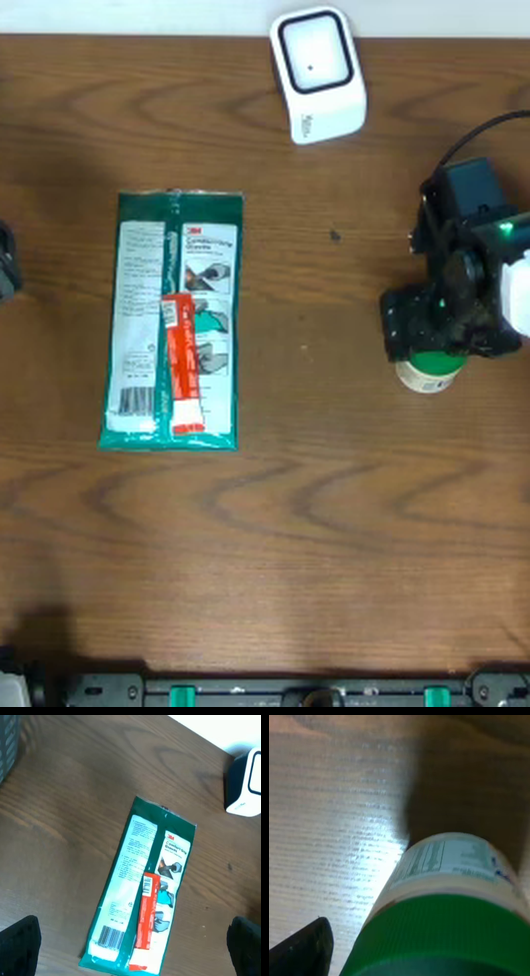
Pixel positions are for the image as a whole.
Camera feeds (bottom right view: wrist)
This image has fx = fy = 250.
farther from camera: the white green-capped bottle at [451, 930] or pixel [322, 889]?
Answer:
pixel [322, 889]
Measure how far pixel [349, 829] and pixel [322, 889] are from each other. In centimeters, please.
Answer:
4.5
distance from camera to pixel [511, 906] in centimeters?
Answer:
7.6
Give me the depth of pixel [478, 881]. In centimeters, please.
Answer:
8.3
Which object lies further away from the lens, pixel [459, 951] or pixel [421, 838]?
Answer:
pixel [421, 838]
